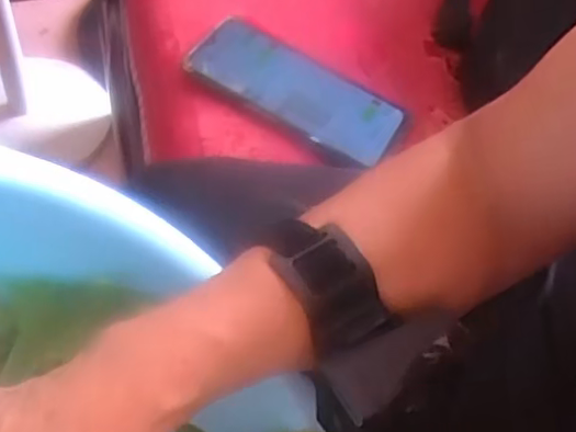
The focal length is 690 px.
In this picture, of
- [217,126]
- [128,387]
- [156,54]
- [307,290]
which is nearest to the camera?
[128,387]

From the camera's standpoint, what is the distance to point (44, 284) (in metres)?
0.356

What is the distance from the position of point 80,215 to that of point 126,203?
0.077 feet

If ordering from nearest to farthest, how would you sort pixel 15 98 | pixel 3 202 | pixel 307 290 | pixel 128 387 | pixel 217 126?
pixel 128 387 < pixel 307 290 < pixel 3 202 < pixel 217 126 < pixel 15 98

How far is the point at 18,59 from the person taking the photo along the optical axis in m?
1.014

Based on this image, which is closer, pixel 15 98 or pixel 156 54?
pixel 156 54

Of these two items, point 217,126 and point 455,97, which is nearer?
point 217,126

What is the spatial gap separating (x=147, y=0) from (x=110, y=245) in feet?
0.971

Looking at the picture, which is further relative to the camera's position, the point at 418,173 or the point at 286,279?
the point at 418,173

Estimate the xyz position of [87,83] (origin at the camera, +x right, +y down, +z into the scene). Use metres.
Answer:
(-0.322, -0.212, 1.083)

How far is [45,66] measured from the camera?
1052 mm

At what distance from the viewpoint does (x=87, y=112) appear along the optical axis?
3.470 ft

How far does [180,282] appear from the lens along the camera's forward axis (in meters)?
0.353

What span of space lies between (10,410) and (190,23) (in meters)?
0.359

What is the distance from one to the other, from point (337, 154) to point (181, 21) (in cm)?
17.3

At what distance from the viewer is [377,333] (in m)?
0.299

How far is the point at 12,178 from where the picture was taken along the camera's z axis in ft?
1.022

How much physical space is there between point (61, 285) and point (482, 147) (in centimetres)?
22.1

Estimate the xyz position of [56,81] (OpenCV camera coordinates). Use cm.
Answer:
(-36.2, -21.0, 105.1)

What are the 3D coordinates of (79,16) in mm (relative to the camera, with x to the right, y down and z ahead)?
(-353, -337, 1141)

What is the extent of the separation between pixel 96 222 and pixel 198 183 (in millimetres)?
86

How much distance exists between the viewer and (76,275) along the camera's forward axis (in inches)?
13.88

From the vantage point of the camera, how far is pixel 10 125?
0.992 metres
